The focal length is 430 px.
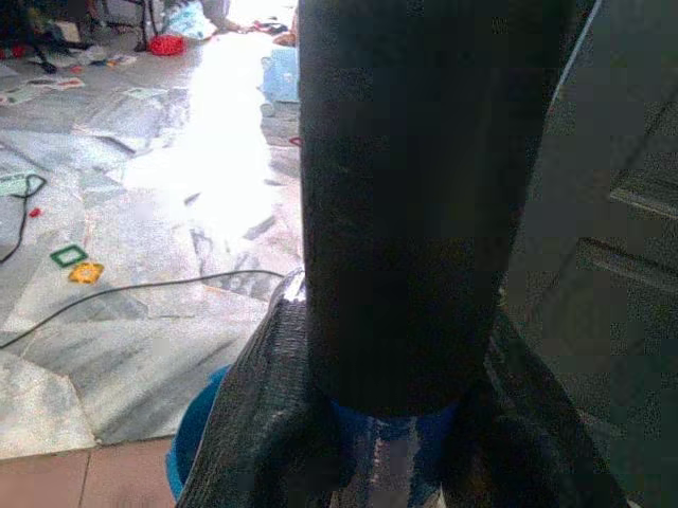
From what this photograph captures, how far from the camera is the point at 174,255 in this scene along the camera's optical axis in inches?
47.62

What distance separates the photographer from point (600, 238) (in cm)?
64.7

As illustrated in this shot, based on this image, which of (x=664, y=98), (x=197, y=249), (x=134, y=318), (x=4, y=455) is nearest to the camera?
(x=664, y=98)

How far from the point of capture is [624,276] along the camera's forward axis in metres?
0.660

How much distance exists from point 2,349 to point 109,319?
20.7 centimetres

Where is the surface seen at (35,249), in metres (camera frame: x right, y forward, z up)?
(-0.824, 1.152, -0.003)

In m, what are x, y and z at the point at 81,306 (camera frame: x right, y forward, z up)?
(-0.625, 1.027, -0.141)

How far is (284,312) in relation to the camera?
69 millimetres

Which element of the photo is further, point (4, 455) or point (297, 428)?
point (4, 455)

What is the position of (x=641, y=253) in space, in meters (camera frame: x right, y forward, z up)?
(0.450, 0.633, -0.008)

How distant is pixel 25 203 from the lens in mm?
1286

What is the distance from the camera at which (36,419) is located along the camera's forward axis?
2.676 ft

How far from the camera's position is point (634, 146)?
1.864ft

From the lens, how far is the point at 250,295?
1.136 m

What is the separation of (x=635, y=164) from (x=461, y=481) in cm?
66.0

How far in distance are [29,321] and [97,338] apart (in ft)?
0.549

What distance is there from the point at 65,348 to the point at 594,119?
108.8 centimetres

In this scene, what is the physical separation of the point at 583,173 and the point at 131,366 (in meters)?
0.936

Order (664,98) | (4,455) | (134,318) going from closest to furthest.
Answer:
(664,98), (4,455), (134,318)

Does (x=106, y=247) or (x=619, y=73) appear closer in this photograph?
(x=619, y=73)

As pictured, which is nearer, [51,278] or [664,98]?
[664,98]

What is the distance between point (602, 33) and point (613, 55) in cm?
3.1

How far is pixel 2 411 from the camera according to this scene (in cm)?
81.8
